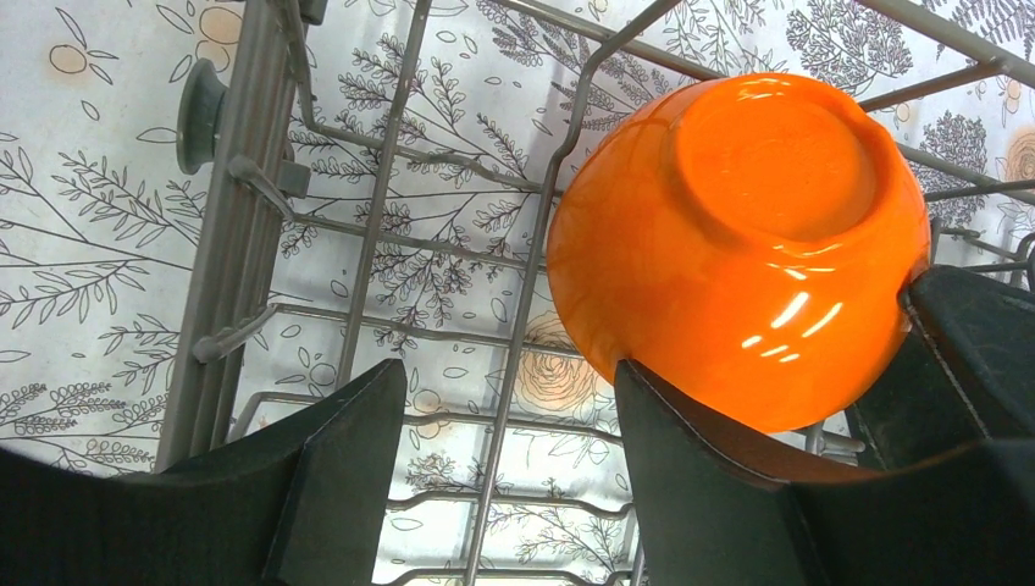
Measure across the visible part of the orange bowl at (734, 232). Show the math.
Physical size ≈ 9.1 cm
Opposite edges: (571, 183), (898, 293)
Apparent size = sqrt((898 - 571)^2 + (293 - 183)^2) = 345 px
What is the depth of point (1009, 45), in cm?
27.0
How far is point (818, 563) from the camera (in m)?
0.06
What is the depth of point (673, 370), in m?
0.14
